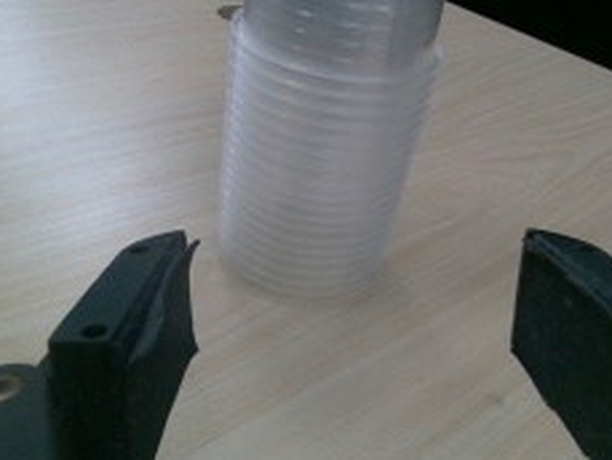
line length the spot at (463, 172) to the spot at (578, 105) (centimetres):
16.8
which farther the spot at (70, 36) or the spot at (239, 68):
spot at (70, 36)
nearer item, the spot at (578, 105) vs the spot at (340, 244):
spot at (340, 244)
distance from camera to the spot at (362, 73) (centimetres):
17.1
